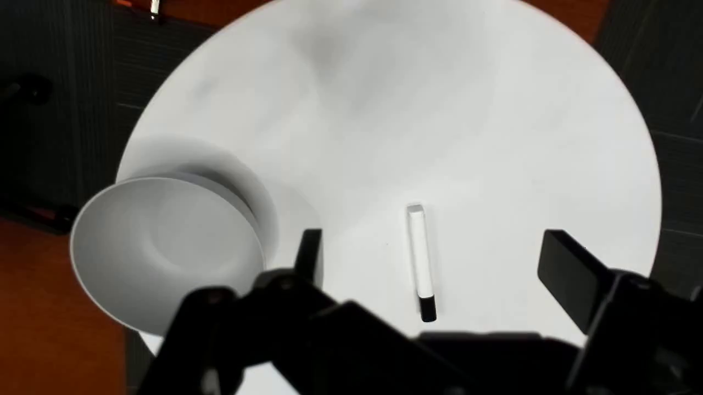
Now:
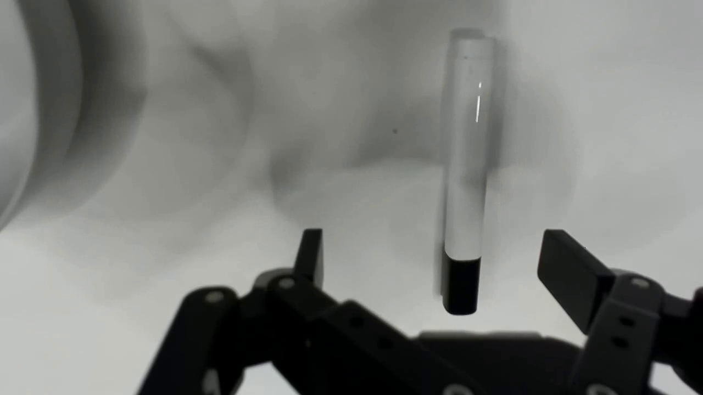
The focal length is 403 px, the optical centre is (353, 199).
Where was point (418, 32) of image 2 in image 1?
[387, 205]
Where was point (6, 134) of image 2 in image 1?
[220, 265]
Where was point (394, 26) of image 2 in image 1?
[376, 204]
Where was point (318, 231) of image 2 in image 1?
on the gripper
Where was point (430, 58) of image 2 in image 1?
[394, 214]
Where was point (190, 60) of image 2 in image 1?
[292, 226]
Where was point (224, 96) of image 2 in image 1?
hidden
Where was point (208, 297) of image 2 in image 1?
on the gripper
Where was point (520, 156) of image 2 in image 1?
[441, 247]
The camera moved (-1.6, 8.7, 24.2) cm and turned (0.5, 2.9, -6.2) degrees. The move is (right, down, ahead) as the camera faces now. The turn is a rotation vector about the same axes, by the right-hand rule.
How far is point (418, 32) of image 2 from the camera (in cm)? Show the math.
Match in image 1: (387, 205)
Lens distortion: small
With the camera's turn undone = (387, 205) rotated by (-0.5, -2.9, 6.2) degrees = (366, 211)
Shift in y = 211 − 32 = 179 px
Pixels from centre = 211 − 199 = 12 px
Depth = (focal length × move down − pixels from centre × move ahead) / shift = (403 × 8.7 − 12 × 24.2) / 179 = (3506.1 − 290.4) / 179 = 3215.7 / 179 = 18.0 cm
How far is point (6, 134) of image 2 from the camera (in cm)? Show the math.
Match in image 1: (220, 265)
Lens distortion: small
With the camera's turn undone = (220, 265) rotated by (-0.5, -2.9, 6.2) degrees = (190, 254)
Shift in x = 190 − 6 = 184 px
Pixels from centre = 190 − 353 = -163 px
Depth = (focal length × move right − pixels from centre × move ahead) / shift = (403 × (-1.6) − (-163) × 24.2) / 184 = (-644.8 − (-3944.6)) / 184 = 3299.8 / 184 = 17.9 cm
